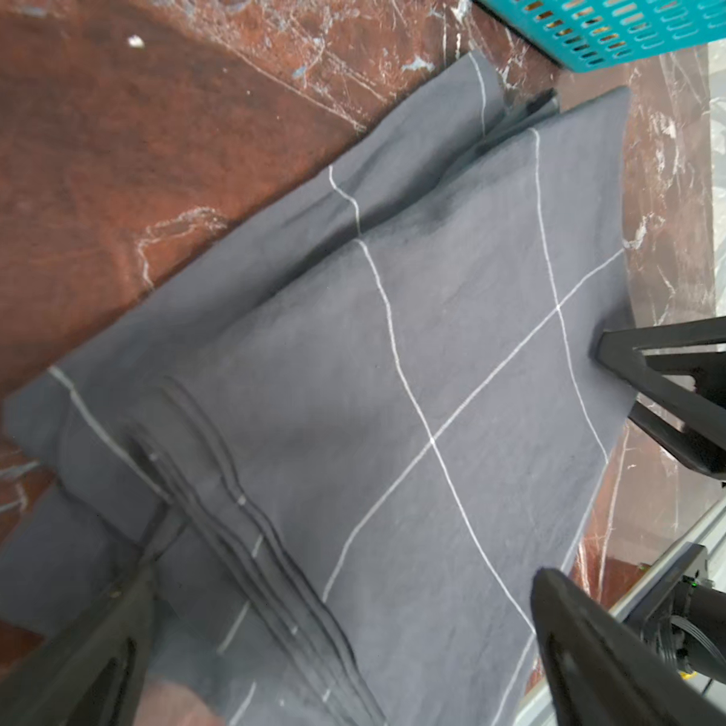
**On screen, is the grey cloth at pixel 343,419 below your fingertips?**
No.

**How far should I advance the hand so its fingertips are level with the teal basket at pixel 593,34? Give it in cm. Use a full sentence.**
Only counting the approach direction, the teal basket is forward of the fingertip plane by 19.4cm.

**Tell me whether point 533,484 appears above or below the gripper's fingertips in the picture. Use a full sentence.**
Point 533,484 appears above the gripper's fingertips in the picture.

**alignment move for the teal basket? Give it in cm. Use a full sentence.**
In the wrist camera view, aligning the jaws with the teal basket takes a move of 13.1cm to the right and 13.4cm up.

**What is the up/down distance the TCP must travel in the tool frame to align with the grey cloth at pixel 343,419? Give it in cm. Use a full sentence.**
For the arm to point straight at the grey cloth at pixel 343,419, its up/down shift in the gripper's own frame is 1.4cm up.

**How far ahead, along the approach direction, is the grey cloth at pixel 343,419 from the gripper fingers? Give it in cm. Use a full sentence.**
The fingertips would draw even with the grey cloth at pixel 343,419 after a forward move of 4.5cm.

